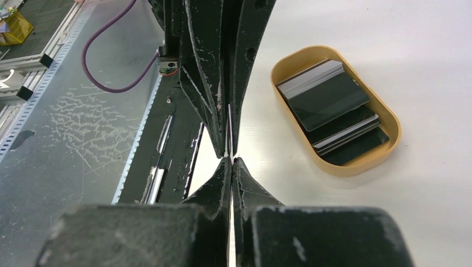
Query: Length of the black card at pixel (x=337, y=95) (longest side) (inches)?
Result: The maximum extent of the black card at pixel (x=337, y=95) is roughly 3.4 in.
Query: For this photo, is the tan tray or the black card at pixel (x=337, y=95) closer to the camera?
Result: Between the tan tray and the black card at pixel (x=337, y=95), the one that comes first in depth is the black card.
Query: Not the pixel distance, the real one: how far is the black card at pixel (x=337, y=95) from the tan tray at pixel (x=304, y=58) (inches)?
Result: Taking depth into account, the black card at pixel (x=337, y=95) and the tan tray at pixel (x=304, y=58) are 3.4 in apart.
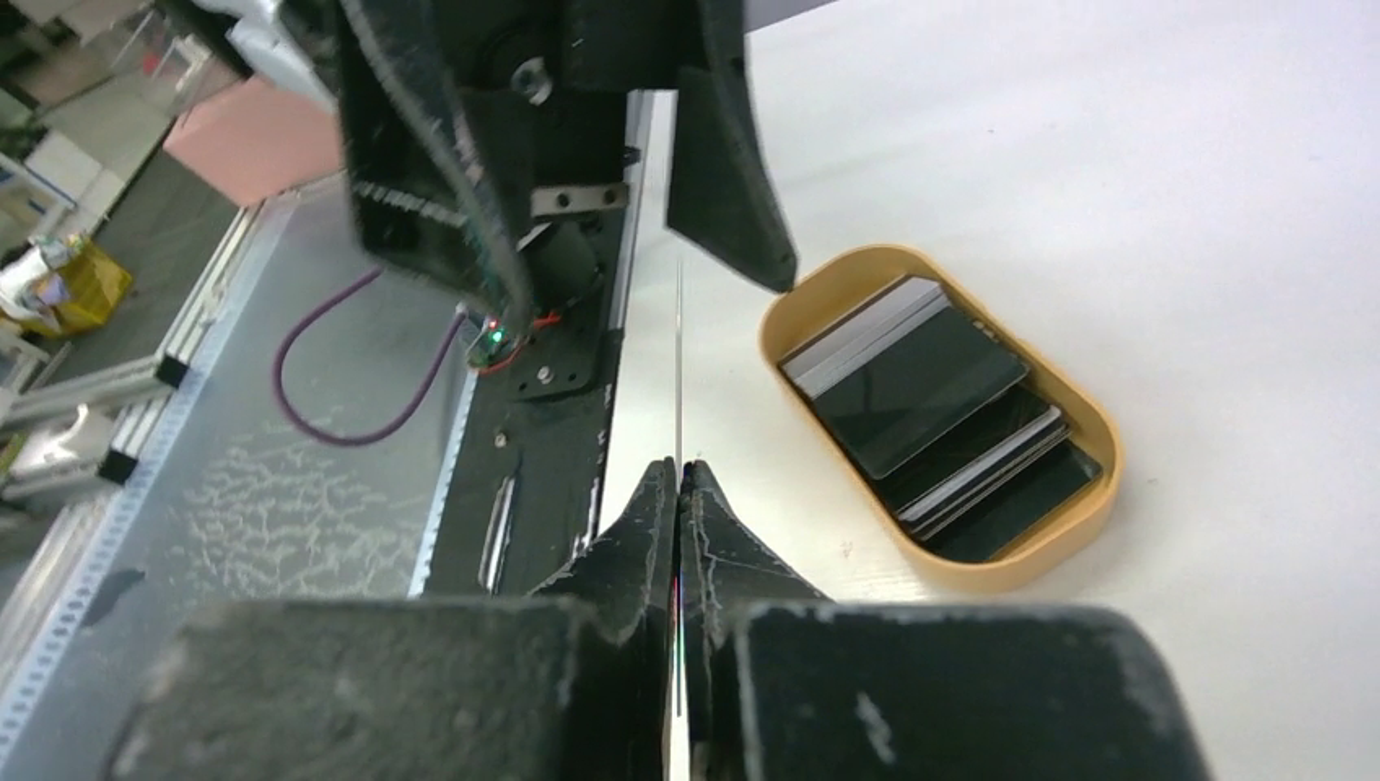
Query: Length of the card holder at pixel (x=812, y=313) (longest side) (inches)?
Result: The maximum extent of the card holder at pixel (x=812, y=313) is roughly 7.5 in.
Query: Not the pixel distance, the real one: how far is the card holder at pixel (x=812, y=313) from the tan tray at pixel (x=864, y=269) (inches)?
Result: Taking depth into account, the card holder at pixel (x=812, y=313) and the tan tray at pixel (x=864, y=269) are 1.5 in apart.
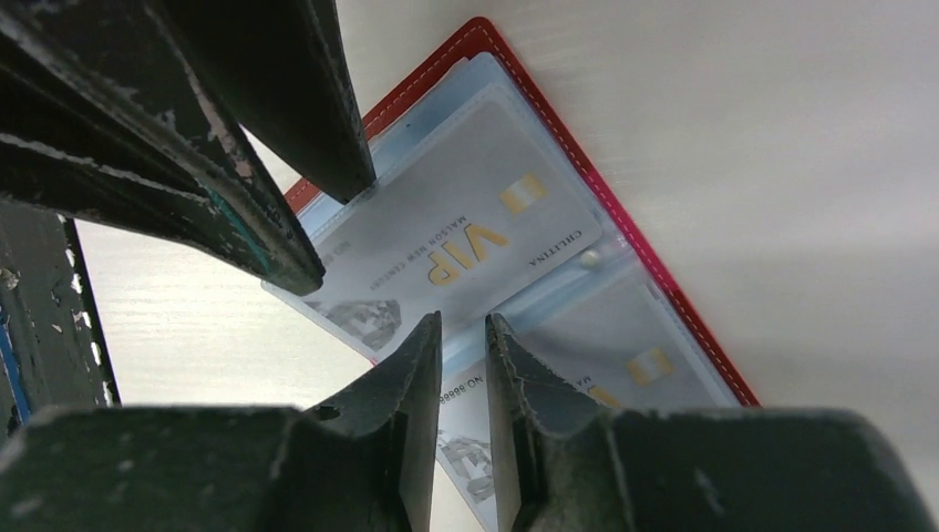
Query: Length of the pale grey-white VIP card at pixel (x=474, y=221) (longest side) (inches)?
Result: The maximum extent of the pale grey-white VIP card at pixel (x=474, y=221) is roughly 3.7 in.
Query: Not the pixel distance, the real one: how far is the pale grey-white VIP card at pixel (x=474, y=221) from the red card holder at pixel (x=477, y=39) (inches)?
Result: Taking depth into account, the pale grey-white VIP card at pixel (x=474, y=221) and the red card holder at pixel (x=477, y=39) are 2.2 in apart.
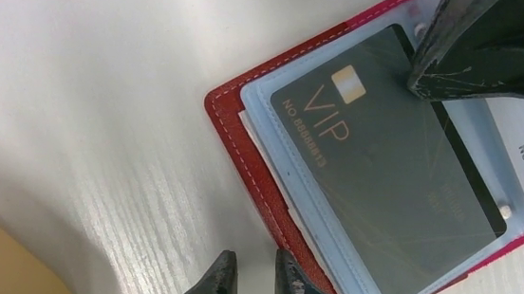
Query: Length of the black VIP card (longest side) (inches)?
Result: The maximum extent of the black VIP card is roughly 3.4 in.
